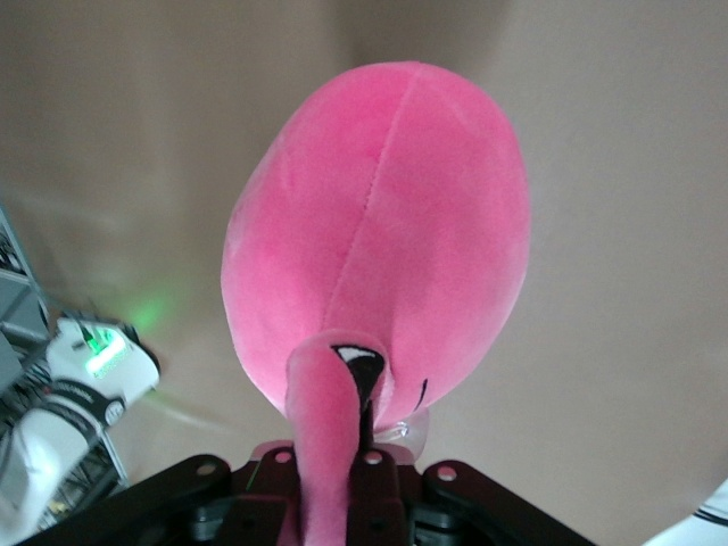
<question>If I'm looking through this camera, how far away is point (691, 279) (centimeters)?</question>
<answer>Somewhere near 45.5 centimeters.</answer>
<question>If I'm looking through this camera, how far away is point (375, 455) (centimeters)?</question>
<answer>Somewhere near 12.2 centimeters.</answer>
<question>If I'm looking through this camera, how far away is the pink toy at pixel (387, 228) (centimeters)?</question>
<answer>Somewhere near 15.4 centimeters.</answer>
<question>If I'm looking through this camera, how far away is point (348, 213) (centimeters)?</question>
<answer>Somewhere near 15.4 centimeters.</answer>
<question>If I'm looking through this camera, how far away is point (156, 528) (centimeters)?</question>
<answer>Somewhere near 9.6 centimeters.</answer>
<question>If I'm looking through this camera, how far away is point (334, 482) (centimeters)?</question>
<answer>Somewhere near 11.0 centimeters.</answer>
